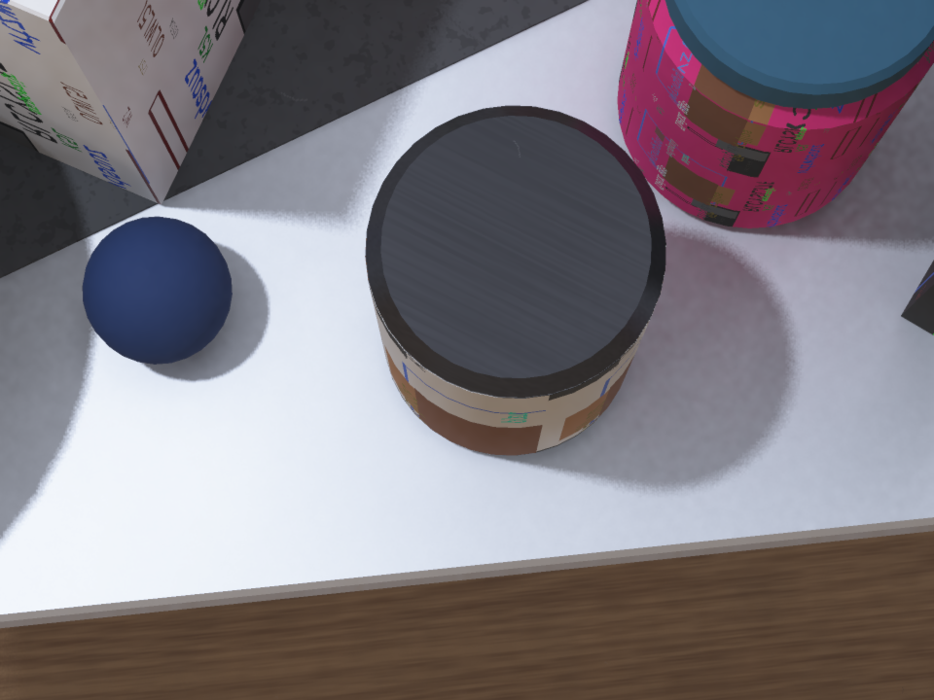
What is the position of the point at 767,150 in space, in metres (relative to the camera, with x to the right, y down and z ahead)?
(0.078, -0.052, 0.505)

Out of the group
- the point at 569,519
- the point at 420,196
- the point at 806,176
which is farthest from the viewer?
the point at 569,519

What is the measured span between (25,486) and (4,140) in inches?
4.19

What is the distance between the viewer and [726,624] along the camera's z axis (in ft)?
4.208

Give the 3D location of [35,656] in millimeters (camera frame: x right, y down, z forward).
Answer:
(-284, 202, 1280)

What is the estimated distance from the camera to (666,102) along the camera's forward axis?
516 millimetres

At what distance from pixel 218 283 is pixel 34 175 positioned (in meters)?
0.079

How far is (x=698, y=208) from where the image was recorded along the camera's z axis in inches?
22.60

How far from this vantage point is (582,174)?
0.477 m

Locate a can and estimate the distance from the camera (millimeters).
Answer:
(513, 276), 472 millimeters

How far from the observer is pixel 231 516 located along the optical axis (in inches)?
22.49

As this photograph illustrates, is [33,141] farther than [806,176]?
Yes

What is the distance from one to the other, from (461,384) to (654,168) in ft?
0.423

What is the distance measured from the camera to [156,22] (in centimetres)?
50.8

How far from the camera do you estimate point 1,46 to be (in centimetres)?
47.9

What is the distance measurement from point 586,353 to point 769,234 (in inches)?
5.47

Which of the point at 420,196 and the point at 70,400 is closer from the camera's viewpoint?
the point at 420,196

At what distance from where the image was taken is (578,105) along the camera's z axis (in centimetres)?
59.5
